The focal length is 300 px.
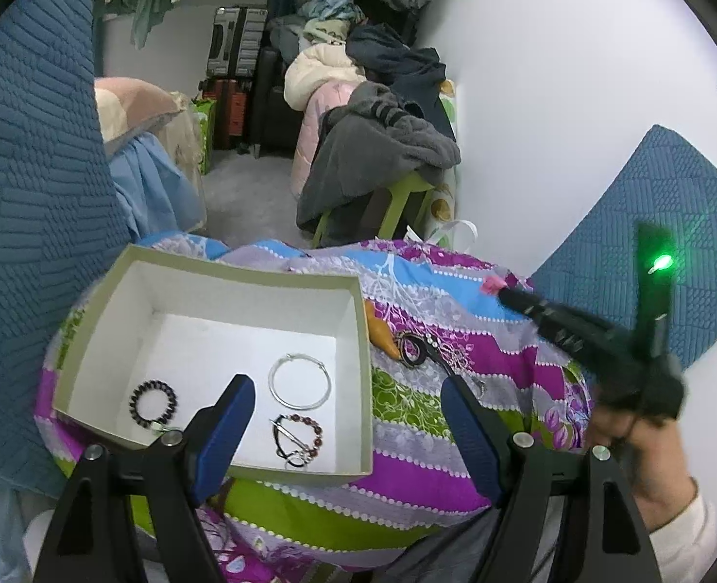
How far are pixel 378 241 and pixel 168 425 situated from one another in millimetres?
483

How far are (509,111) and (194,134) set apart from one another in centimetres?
86.2

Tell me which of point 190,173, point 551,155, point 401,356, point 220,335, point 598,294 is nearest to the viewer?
point 220,335

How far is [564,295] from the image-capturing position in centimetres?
47.8

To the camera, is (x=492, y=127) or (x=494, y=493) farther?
(x=492, y=127)

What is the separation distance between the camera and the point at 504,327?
18.04 inches

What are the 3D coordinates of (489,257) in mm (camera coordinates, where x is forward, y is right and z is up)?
(790, 374, 97)

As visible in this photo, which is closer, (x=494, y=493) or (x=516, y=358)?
(x=494, y=493)

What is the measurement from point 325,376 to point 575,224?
58.0 centimetres

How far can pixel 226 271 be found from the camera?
0.256 m

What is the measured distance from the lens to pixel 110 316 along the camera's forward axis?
0.209 metres

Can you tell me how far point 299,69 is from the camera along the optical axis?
3.189ft

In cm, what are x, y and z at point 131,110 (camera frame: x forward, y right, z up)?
(27.4, -31.9, 26.4)

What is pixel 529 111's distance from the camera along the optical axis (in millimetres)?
588

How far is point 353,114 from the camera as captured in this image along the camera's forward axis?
2.405 ft

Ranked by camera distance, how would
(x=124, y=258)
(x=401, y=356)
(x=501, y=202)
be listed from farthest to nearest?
(x=501, y=202) > (x=401, y=356) > (x=124, y=258)

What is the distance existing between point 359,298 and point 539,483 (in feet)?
0.738

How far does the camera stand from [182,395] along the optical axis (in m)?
0.256

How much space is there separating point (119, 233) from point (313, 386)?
1.031ft

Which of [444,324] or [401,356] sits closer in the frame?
[401,356]

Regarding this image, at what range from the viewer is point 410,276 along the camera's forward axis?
1.489 ft

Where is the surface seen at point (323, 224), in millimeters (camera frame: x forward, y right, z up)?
(960, -113, 221)

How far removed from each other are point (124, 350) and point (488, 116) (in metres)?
1.025
